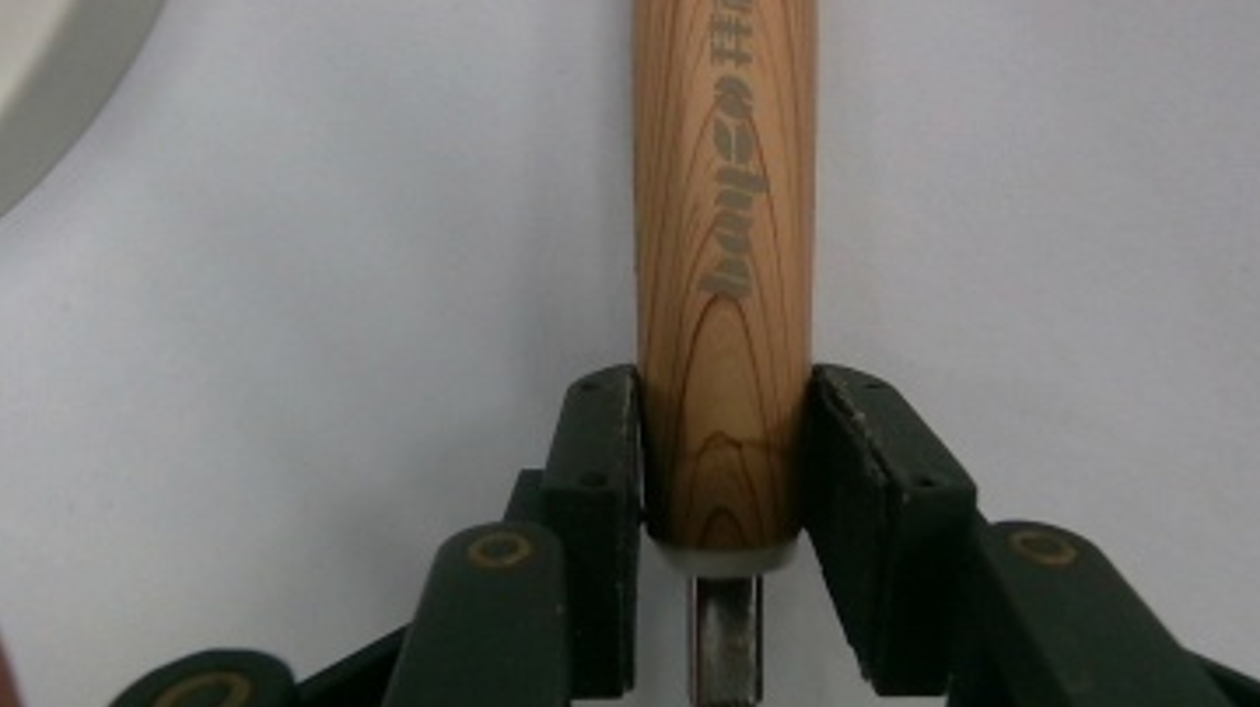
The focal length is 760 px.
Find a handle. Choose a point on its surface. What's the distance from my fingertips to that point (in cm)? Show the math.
Where the fingertips would meet: at (741, 449), depth ≈ 11.2 cm
Handle: at (726, 36), depth ≈ 7.9 cm
Ahead = object depth − fingertip depth = 7.9 − 11.2 = -3.3 cm
Right of the fingertips ≈ -0.4 cm
Down from the fingertips ≈ -4.5 cm
Total distance = √(ahead² + right² + down²) = √((-3.3)² + (-0.4)² + (-4.5)²) = 5.6 cm
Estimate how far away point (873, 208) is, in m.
0.108
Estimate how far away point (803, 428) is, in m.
0.089
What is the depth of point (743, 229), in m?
0.081
